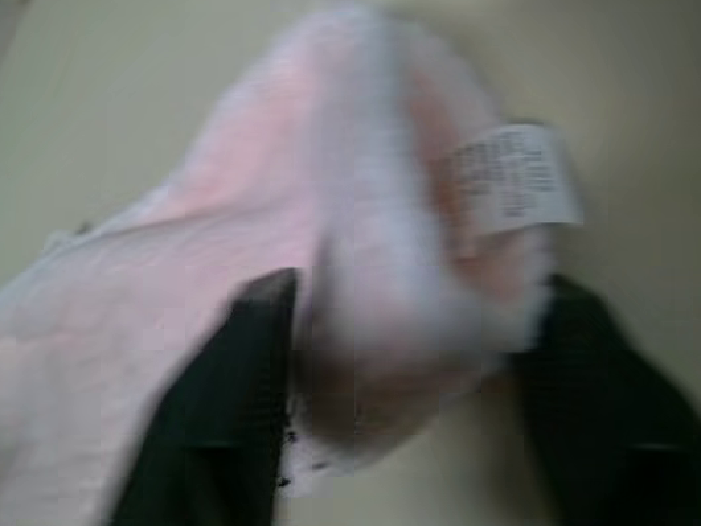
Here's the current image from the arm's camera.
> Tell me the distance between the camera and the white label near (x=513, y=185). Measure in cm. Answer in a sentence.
The camera sees the white label near (x=513, y=185) at a depth of 8.7 cm.
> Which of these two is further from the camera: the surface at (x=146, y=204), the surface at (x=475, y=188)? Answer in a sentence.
Between the surface at (x=475, y=188) and the surface at (x=146, y=204), the one that lies farther from the camera is the surface at (x=146, y=204).
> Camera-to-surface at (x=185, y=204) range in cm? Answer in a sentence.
The estimated depth of the surface at (x=185, y=204) from the camera is 14.5 cm.
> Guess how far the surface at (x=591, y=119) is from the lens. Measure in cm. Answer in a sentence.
The distance between the camera and the surface at (x=591, y=119) comes out to 8.5 cm.
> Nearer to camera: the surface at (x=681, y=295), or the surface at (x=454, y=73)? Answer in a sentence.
Between the surface at (x=681, y=295) and the surface at (x=454, y=73), the one closer to the camera is the surface at (x=681, y=295).
